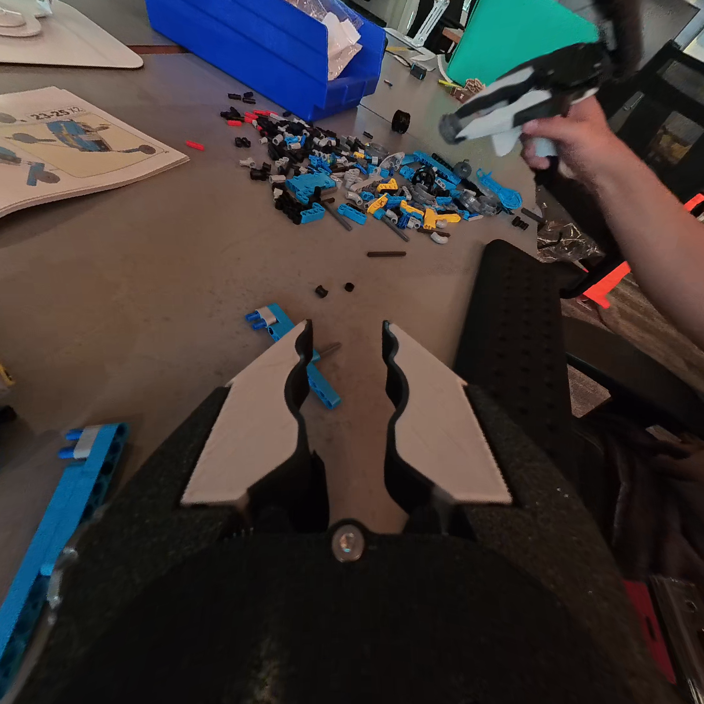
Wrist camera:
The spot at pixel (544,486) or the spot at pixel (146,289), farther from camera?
the spot at pixel (146,289)
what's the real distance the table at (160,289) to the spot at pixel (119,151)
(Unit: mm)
159 mm
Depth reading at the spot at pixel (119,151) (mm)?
252 mm
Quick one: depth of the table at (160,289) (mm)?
195 mm
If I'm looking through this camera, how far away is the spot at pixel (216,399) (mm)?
88 mm
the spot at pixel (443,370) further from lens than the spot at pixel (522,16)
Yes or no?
no
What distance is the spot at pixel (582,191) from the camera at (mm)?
1055 mm
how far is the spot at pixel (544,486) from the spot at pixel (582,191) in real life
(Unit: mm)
1399 mm
